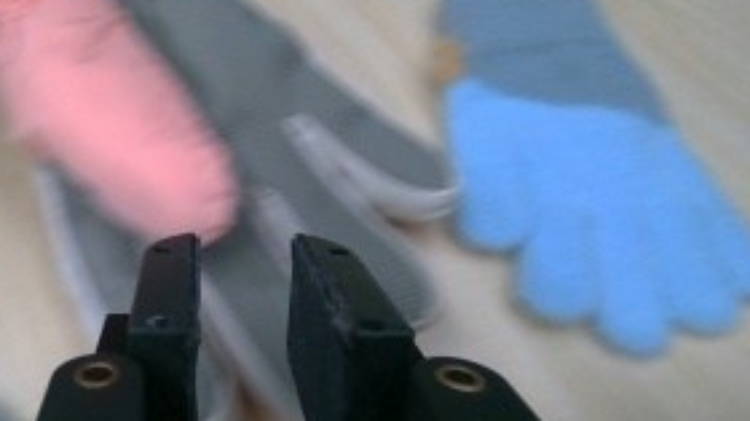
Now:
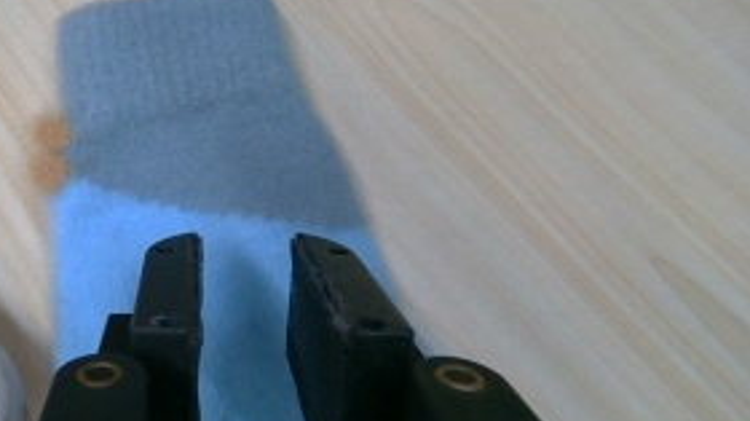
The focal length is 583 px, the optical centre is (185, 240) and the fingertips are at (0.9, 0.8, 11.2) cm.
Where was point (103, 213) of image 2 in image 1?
[483, 99]
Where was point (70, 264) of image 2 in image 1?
[461, 128]
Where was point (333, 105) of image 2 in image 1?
[640, 55]
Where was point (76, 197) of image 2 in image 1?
[464, 88]
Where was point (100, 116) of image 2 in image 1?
[479, 45]
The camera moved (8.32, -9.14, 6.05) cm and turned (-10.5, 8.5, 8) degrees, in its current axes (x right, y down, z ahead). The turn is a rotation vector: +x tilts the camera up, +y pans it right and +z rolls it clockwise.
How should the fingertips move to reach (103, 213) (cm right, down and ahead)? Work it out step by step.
In image 1: (483, 99)
Lens distortion: small
Corrected for the turn = (483, 99) rotated by (10.5, -8.5, -8) degrees = (367, -43)
Shift in x = 367 - 103 = 264 px
Pixels from centre = 367 - 185 = 182 px
Depth = (focal length * move right - pixels from centre * move ahead) / shift = (583 * 8.32 - 182 * 6.05) / 264 = (4850.56 - 1101.1) / 264 = 3749.46 / 264 = 14.2 cm
Right of the camera = (x - centre x) * depth / focal length = (103 - 185) * 14.2 / 583 = -2.0 cm
Down from the camera = (y - centre y) * depth / focal length = (213 - 240) * 14.2 / 583 = -0.7 cm
From the fingertips = (right, down, depth) - fingertips = (-2.0, -0.7, 14.2) - (0.9, 0.8, 11.2) = (-2.9, -1.5, 3.0) cm
Would closing now pinch that exact spot? no
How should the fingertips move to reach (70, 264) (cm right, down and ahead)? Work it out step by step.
In image 1: (461, 128)
Lens distortion: small
Corrected for the turn = (461, 128) rotated by (10.5, -8.5, -8) degrees = (349, -11)
Shift in x = 349 - 70 = 279 px
Pixels from centre = 349 - 185 = 164 px
Depth = (focal length * move right - pixels from centre * move ahead) / shift = (583 * 8.32 - 164 * 6.05) / 279 = (4850.56 - 992.2) / 279 = 3858.36 / 279 = 13.8 cm
Right of the camera = (x - centre x) * depth / focal length = (70 - 185) * 13.8 / 583 = -2.7 cm
Down from the camera = (y - centre y) * depth / focal length = (264 - 240) * 13.8 / 583 = 0.6 cm
From the fingertips = (right, down, depth) - fingertips = (-2.7, 0.6, 13.8) - (0.9, 0.8, 11.2) = (-3.6, -0.2, 2.6) cm
Would closing now pinch that exact spot? no
